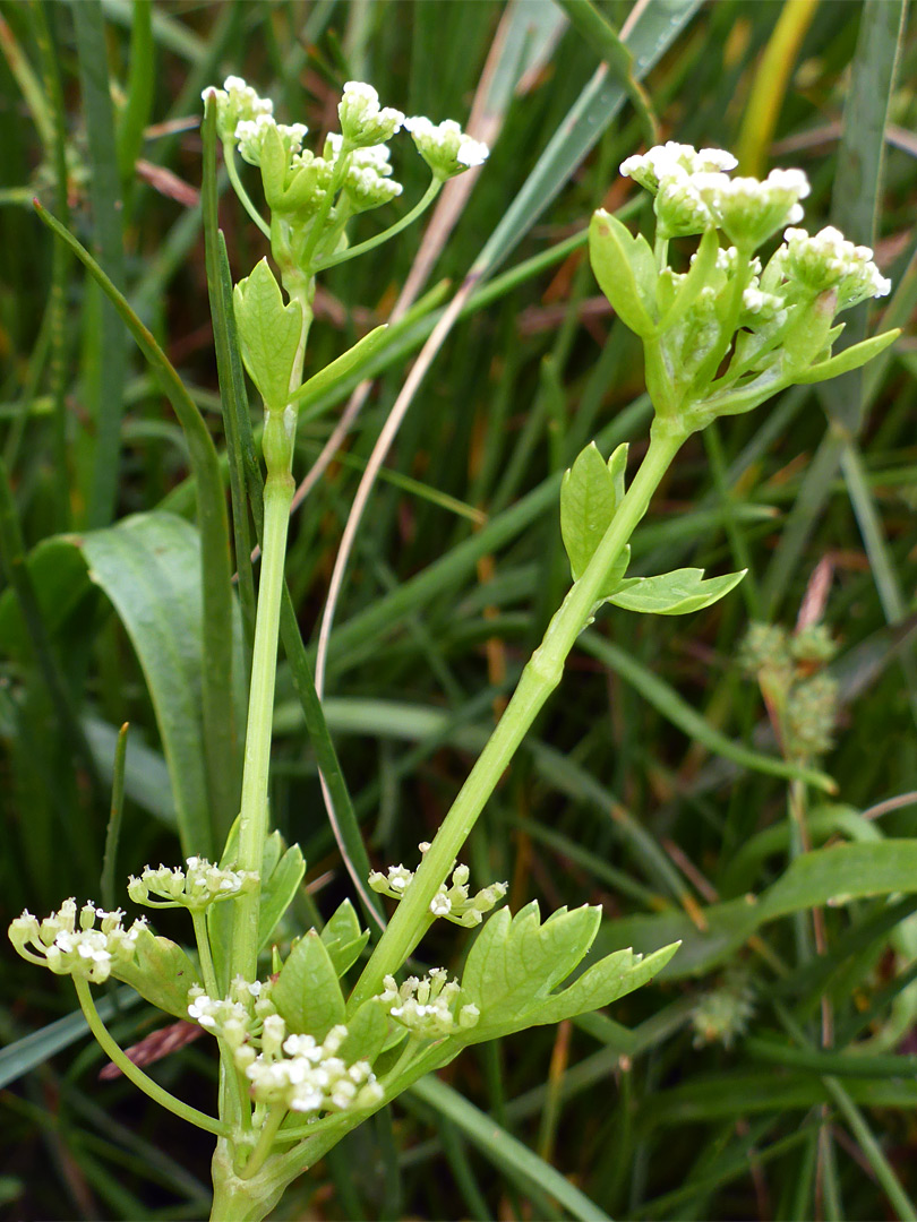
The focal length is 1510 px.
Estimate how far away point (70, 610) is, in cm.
24.6
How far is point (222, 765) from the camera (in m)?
0.193
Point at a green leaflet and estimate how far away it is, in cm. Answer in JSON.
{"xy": [271, 896], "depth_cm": 15.9}
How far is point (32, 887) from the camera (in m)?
0.276
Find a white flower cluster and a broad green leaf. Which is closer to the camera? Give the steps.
White flower cluster: pixel (717, 195), depth: about 13.9 cm
Broad green leaf: pixel (164, 644), depth: about 21.0 cm
Compare the depths: 13.9 < 21.0
Closer: white flower cluster
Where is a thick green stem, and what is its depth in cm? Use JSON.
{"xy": [264, 657], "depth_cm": 14.9}
